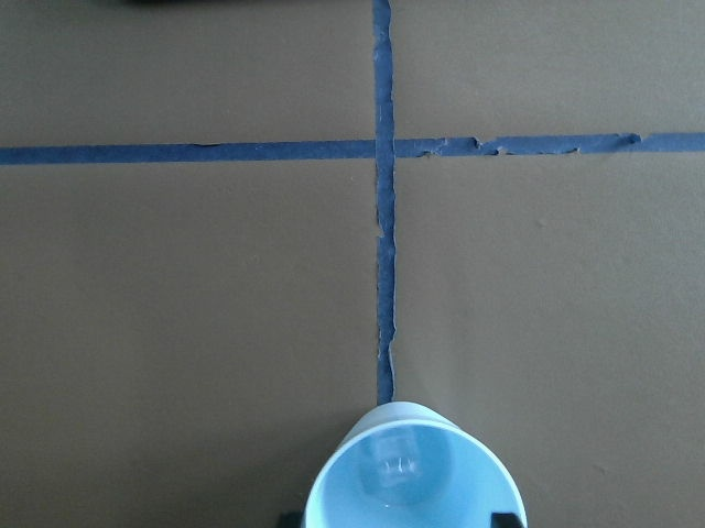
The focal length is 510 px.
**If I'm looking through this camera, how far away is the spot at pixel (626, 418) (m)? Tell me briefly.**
0.254 meters from the camera.

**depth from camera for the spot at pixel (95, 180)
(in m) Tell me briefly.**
Roughly 0.277 meters from the viewpoint.

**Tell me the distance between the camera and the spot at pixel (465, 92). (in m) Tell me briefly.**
Looks like 0.268 meters.

